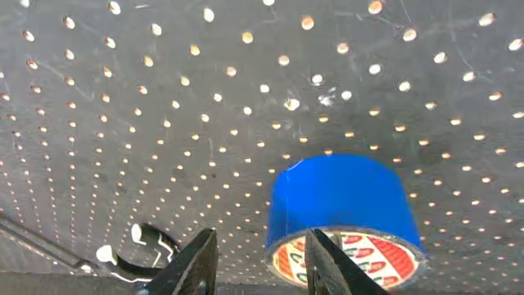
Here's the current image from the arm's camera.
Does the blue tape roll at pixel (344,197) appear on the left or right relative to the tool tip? right
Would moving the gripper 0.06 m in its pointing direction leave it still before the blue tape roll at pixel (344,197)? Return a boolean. false
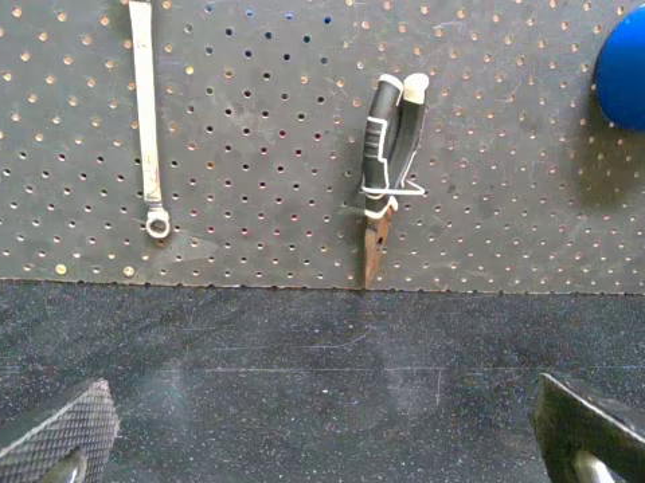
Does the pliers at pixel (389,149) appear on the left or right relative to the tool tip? right
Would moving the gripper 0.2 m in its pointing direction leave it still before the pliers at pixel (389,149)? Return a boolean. true
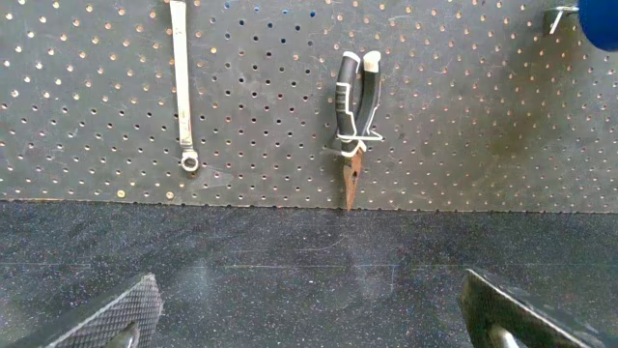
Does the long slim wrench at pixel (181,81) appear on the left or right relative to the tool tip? left
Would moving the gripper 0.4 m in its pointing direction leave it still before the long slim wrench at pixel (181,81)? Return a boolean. false
